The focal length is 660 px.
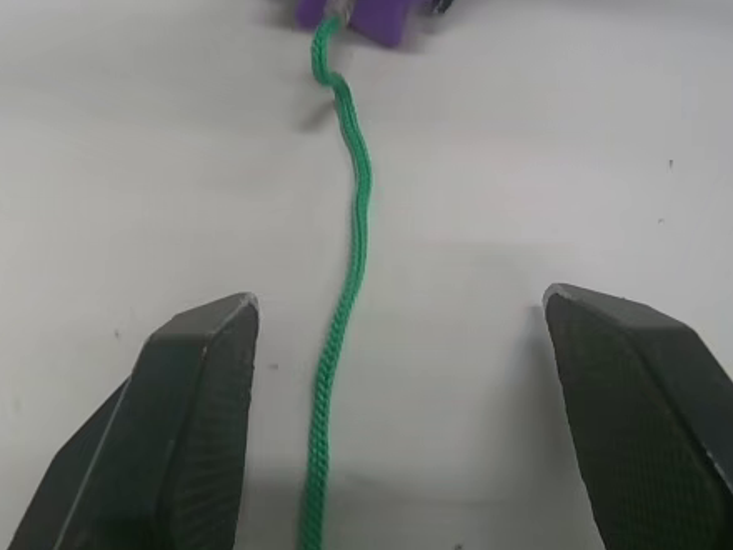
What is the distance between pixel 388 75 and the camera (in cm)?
12.8

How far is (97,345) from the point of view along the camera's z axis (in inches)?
3.79

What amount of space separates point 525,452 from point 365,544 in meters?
0.026

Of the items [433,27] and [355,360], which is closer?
[355,360]

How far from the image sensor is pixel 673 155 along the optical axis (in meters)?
0.124

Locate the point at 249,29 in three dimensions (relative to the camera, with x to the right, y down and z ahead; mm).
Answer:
(-23, -49, 127)

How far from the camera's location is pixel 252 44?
0.126 m

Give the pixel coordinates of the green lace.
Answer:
(359, 237)

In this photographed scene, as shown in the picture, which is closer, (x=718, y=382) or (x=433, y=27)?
(x=718, y=382)

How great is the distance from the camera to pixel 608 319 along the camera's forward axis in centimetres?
7.9

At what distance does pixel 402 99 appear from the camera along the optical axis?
125mm

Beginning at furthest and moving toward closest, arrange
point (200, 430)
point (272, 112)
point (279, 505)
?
point (272, 112), point (279, 505), point (200, 430)

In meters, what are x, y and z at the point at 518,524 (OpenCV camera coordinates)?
(0.021, 0.034, 0.091)

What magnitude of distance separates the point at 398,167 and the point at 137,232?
0.046m

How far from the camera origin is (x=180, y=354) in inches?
2.80

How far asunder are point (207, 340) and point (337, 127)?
0.060 m

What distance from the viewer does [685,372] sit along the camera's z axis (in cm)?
6.9

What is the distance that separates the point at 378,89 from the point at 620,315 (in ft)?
0.220
